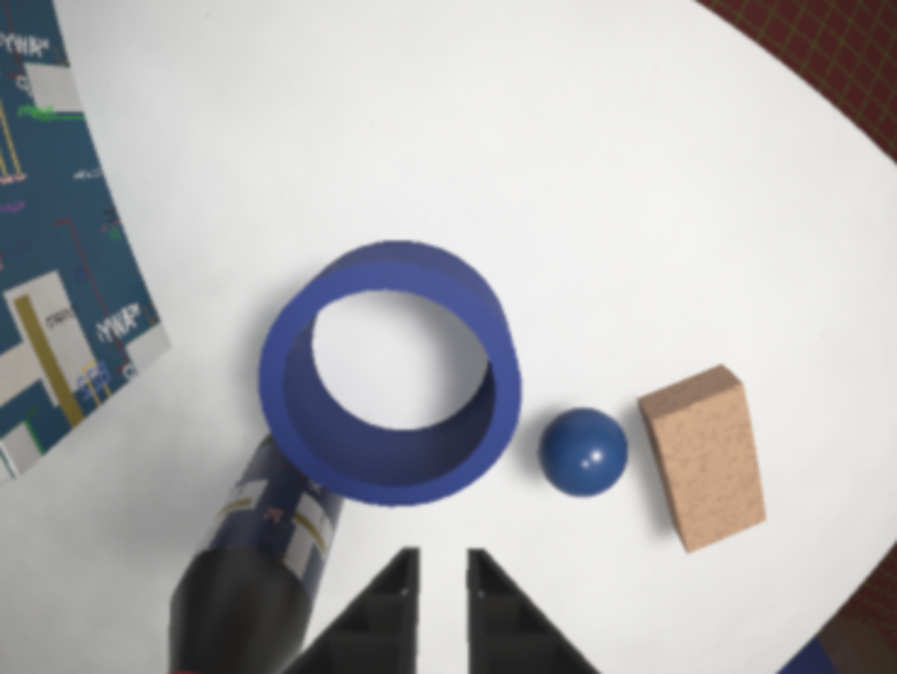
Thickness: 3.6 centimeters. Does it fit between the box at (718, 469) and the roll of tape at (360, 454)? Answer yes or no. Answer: yes
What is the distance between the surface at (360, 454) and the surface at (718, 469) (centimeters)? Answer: 15.7
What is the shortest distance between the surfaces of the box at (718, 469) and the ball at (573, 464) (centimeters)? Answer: 1.2
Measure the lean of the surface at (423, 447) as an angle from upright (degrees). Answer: 0
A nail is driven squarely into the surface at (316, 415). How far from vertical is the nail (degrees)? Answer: 90
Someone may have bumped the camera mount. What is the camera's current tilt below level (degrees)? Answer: 72
